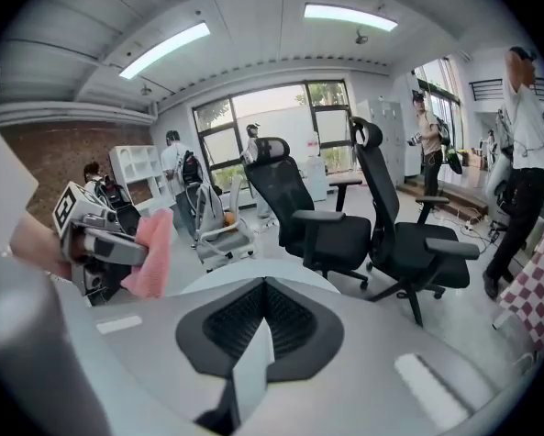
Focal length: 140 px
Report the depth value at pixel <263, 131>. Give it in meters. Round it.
Pixel <263, 131> is at a depth of 2.7 m.
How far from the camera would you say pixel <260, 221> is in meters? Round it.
Pixel <260, 221> is at a depth of 2.4 m.
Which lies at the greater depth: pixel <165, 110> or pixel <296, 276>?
Between pixel <165, 110> and pixel <296, 276>, the object deeper in the scene is pixel <165, 110>.
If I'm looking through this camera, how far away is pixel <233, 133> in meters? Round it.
In camera coordinates, pixel <233, 133> has a depth of 2.8 m.
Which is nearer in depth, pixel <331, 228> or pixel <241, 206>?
Comparing pixel <331, 228> and pixel <241, 206>, the smaller distance from the camera belongs to pixel <331, 228>.
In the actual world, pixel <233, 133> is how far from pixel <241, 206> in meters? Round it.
As the crow flies, pixel <233, 133> to pixel <241, 206> is 1.7 m.
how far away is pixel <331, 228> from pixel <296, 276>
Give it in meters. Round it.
The direct distance between pixel <296, 276> and pixel <331, 228> works out to 0.6 m.
